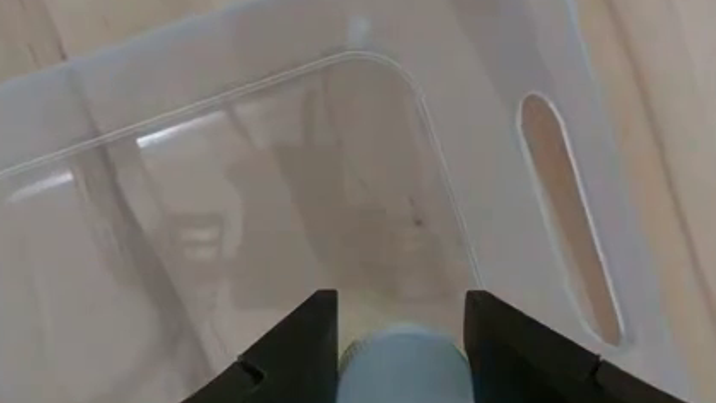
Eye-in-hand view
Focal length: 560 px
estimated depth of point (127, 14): 17 centimetres
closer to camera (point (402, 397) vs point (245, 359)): point (245, 359)
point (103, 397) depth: 17 centimetres
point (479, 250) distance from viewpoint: 18 centimetres
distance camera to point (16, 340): 17 centimetres
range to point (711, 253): 18 centimetres
